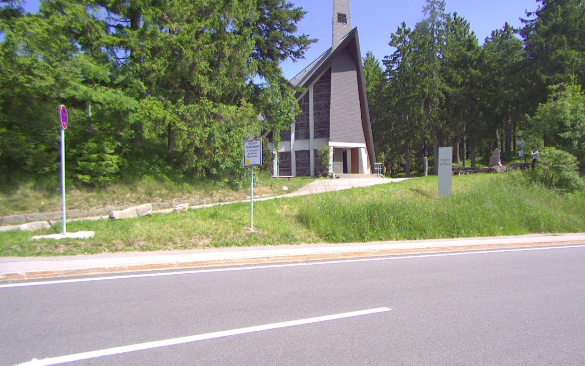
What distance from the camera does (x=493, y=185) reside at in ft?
64.8

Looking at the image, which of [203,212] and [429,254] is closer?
[429,254]

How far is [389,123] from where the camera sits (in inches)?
1956

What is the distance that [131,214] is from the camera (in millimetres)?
10963

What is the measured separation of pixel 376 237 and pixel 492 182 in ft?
36.8

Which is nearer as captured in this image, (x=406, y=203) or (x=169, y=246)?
(x=169, y=246)

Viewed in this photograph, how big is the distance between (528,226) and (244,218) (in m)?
13.7

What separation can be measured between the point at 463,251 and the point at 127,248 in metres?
8.89

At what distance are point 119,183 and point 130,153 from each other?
2.50 metres

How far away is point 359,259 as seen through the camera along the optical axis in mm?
8266

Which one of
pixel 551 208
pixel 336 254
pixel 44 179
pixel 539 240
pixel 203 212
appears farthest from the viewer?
pixel 551 208

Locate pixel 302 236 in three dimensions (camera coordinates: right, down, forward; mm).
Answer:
(304, 1645, 11226)

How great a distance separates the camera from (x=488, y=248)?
34.4 ft

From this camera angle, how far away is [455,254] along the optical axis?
928 cm

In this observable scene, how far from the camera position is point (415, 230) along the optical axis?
1337 centimetres

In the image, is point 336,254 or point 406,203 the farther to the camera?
point 406,203

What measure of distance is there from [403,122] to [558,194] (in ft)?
101

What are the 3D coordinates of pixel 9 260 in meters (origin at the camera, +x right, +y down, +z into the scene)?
(-5.55, 1.45, 6.85)

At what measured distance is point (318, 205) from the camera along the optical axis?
41.1 feet

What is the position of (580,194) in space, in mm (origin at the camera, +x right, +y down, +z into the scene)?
(16654, 650, 20696)

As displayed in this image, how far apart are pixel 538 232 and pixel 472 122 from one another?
31087mm

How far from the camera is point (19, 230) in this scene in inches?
344

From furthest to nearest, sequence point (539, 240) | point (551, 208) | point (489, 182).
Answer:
point (489, 182) → point (551, 208) → point (539, 240)
